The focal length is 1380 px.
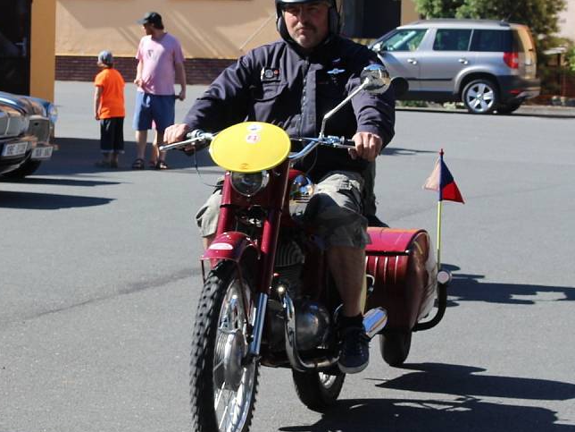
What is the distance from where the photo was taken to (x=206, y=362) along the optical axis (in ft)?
15.7

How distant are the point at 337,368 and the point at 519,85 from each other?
78.0ft

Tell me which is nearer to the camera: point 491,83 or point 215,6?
point 491,83

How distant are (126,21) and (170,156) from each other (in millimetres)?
21658

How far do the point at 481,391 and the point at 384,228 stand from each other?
0.93m

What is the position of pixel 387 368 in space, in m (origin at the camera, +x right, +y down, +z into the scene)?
(0.50, 0.76, 6.89)

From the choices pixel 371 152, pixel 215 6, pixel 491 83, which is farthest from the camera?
pixel 215 6

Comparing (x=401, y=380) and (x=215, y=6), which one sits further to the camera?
(x=215, y=6)

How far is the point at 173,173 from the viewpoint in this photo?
53.3 feet

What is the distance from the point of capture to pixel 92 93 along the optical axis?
3349cm

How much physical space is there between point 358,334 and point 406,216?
23.4 ft

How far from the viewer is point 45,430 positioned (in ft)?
17.9

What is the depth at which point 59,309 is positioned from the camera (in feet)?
26.5

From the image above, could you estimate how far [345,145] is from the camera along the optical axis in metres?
5.28

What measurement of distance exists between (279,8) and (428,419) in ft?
6.10

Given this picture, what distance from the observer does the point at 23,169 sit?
1543cm

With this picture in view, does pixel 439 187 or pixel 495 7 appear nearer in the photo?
pixel 439 187

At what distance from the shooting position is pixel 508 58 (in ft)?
93.6

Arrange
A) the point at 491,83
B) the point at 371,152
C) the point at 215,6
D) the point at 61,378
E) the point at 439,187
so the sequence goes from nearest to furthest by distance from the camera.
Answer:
the point at 371,152
the point at 61,378
the point at 439,187
the point at 491,83
the point at 215,6

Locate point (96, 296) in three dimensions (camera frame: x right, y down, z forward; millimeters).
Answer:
(-1185, 500, 8536)

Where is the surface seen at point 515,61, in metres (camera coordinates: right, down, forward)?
(4.71, -3.19, 28.50)

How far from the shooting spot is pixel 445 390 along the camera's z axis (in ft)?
21.1

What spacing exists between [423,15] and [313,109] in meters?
28.5
